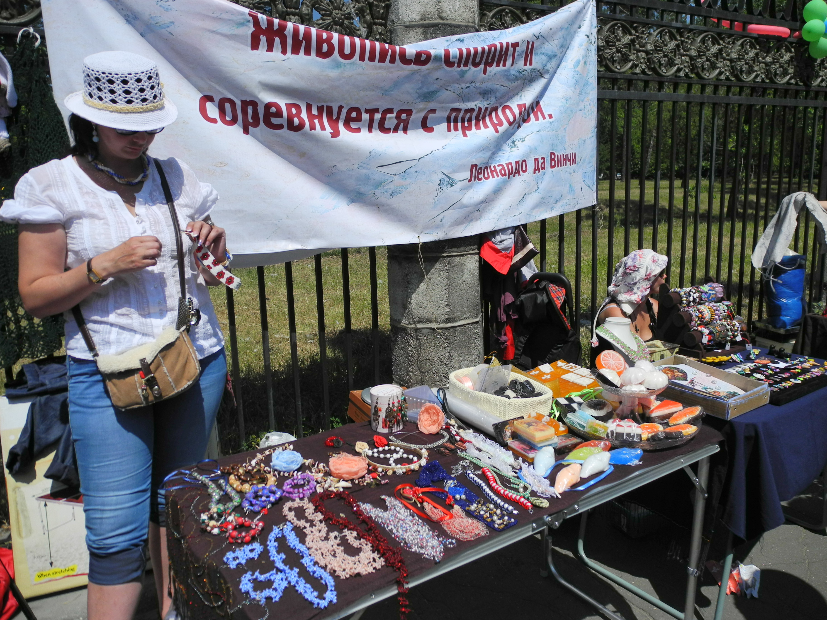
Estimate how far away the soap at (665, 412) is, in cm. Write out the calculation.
Edge pixels: (650, 420), (679, 402)
Physical span ~ 8.9 cm
Span in the image = sqrt((679 - 650)**2 + (420 - 402)**2) = 34 px
Focal length ~ 670 px
Distance from the camera = focal length * physical span / span in the image = 670 * 8.9 / 34 = 175.4 cm
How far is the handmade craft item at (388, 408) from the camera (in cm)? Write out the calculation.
Edge pixels: (388, 384), (388, 432)
Physical span ~ 13.1 cm
Span in the image = 432 - 384 = 48 px
Distance from the camera = focal length * physical span / span in the image = 670 * 13.1 / 48 = 182.9 cm
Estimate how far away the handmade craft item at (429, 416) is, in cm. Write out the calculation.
Edge pixels: (431, 403), (431, 434)
Physical span ~ 8.2 cm
Span in the image = 434 - 403 = 31 px
Distance from the camera = focal length * physical span / span in the image = 670 * 8.2 / 31 = 177.2 cm
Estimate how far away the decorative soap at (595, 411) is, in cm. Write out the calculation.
Edge pixels: (585, 401), (613, 417)
Physical span ~ 8.5 cm
Span in the image = sqrt((613 - 585)**2 + (417 - 401)**2) = 32 px
Distance from the camera = focal length * physical span / span in the image = 670 * 8.5 / 32 = 178.0 cm
